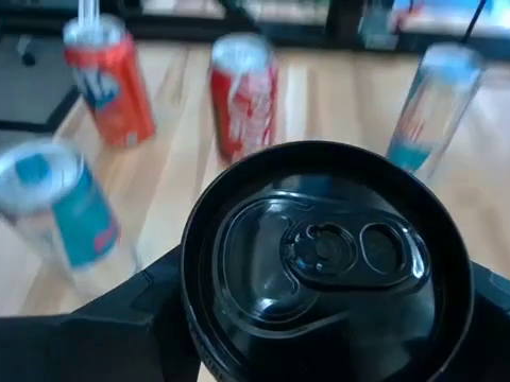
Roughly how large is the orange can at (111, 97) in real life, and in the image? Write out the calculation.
True size ≈ 12.5 cm
Edge pixels: (92, 22), (124, 145)
Size in the image = √((124 − 92)² + (145 − 22)²) = 127 px
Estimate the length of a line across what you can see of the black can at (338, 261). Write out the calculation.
True size ≈ 5.7 cm
Edge pixels: (183, 261), (469, 261)
Size in the image = 469 − 183 = 286 px
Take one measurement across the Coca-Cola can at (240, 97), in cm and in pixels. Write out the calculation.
True size ≈ 5.7 cm
Edge pixels: (213, 97), (275, 97)
Size in the image = 275 − 213 = 62 px
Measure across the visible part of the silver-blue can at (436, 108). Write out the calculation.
True size ≈ 4.9 cm
Edge pixels: (408, 94), (459, 121)
Size in the image = √((459 − 408)² + (121 − 94)²) = 58 px
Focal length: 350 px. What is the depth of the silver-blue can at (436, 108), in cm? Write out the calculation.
Distance from the camera = focal length × true size ÷ size in the image = 350 × 4.9 ÷ 58 = 29.6 cm
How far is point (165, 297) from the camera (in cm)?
6.6
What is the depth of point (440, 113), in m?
0.294
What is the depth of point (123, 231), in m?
0.324
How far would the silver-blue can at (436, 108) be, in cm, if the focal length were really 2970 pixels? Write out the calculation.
Distance from the camera = focal length × true size ÷ size in the image = 2970 × 4.9 ÷ 58 = 250.9 cm
